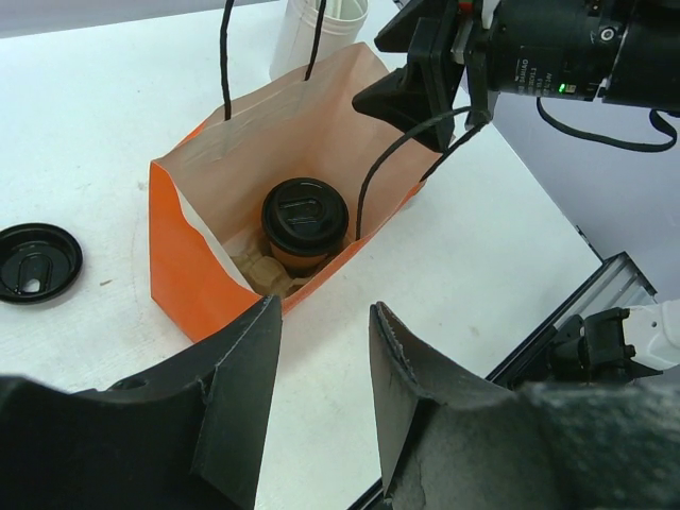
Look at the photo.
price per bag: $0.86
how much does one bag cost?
one bag costs $0.86.

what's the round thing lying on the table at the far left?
a black plastic cup lid

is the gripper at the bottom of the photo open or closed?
it's open

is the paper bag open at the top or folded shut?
open at the top

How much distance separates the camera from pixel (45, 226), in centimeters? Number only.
43.1

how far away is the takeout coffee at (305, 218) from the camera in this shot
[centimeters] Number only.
41.4

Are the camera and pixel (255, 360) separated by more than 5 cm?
yes

